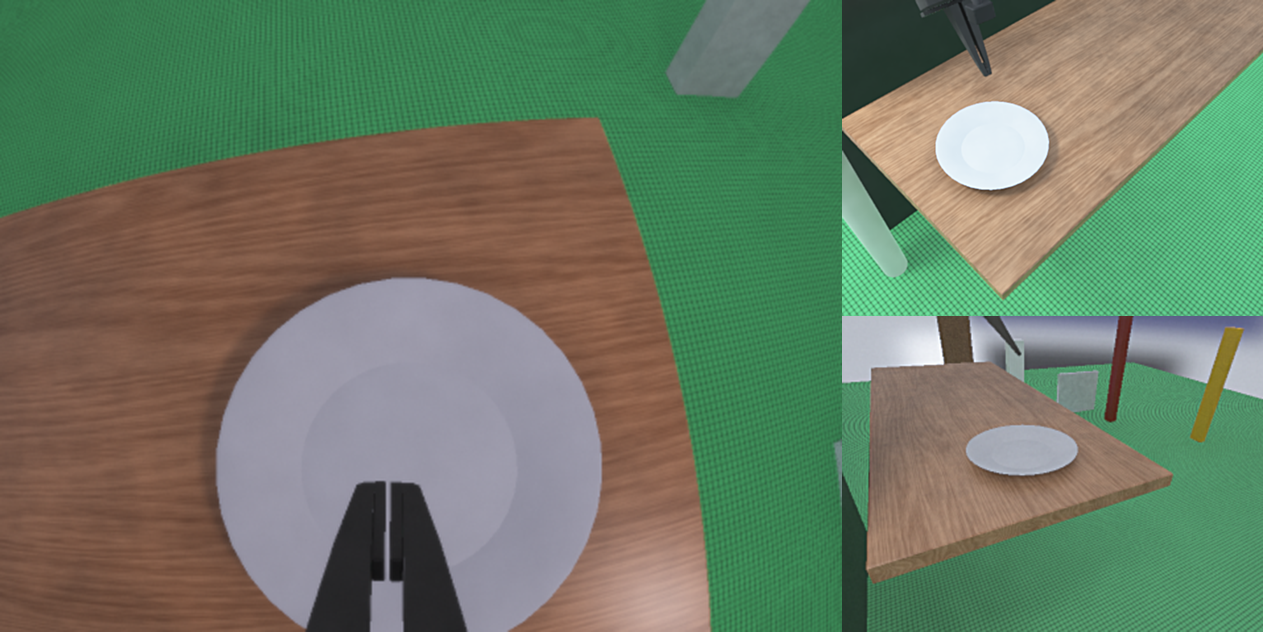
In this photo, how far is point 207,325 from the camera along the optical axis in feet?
1.011

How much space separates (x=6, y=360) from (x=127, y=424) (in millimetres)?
130

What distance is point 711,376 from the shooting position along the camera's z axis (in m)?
1.185

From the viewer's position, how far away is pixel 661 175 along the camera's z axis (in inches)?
53.08

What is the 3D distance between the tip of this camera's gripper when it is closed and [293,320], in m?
0.201

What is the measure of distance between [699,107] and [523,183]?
1.523m

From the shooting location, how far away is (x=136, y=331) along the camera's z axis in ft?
1.003

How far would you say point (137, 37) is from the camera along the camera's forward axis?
1482mm

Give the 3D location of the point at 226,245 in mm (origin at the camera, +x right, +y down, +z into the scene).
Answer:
(-132, -47, 324)

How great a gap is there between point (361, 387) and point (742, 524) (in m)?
1.283

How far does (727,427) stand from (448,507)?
3.901 feet

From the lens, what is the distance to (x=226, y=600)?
0.853 ft

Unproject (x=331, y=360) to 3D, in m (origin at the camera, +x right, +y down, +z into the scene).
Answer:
(-0.053, 0.026, 0.295)

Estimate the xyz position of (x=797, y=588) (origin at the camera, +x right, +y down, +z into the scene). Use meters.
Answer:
(1.078, 0.767, 1.017)

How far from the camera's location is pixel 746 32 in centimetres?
114.0

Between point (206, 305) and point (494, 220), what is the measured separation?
0.653ft

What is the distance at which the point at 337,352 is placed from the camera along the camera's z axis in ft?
0.970

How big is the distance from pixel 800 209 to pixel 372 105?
56.52 inches

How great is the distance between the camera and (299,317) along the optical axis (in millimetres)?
291
